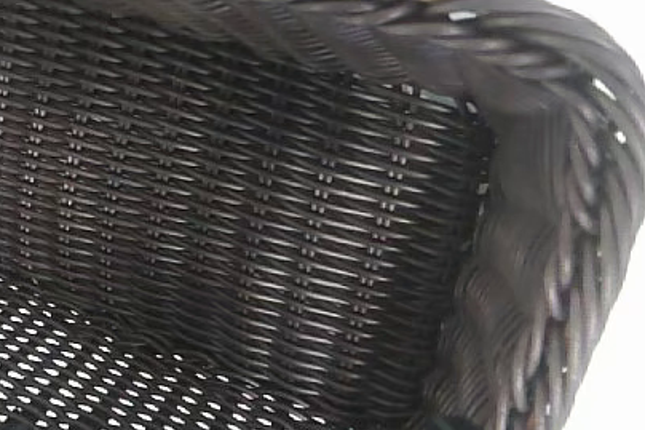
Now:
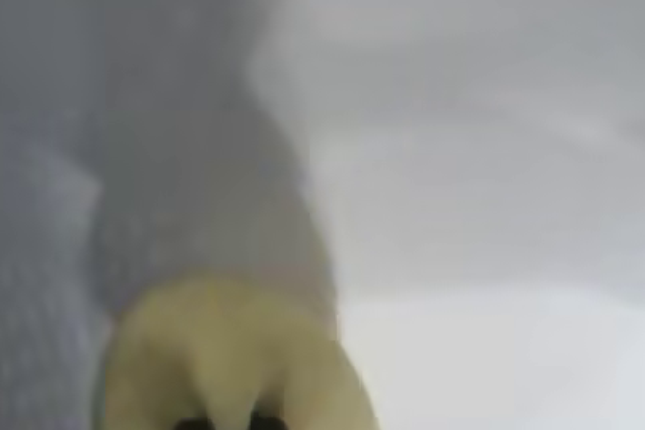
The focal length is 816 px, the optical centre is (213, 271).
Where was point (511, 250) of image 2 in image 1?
out of view
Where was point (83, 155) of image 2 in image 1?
out of view
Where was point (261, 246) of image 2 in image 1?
out of view
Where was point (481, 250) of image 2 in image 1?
out of view
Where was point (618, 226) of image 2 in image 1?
out of view
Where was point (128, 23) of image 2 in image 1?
out of view
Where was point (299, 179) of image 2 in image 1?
out of view
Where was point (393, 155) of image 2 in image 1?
out of view
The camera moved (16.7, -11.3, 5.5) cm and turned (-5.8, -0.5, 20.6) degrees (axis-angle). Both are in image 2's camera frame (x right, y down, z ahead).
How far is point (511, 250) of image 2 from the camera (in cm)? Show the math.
In image 1: out of view, so can't triangulate
Depth ≈ 15.5 cm
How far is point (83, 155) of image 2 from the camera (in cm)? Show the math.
In image 1: out of view, so can't triangulate
Depth ≈ 17.3 cm
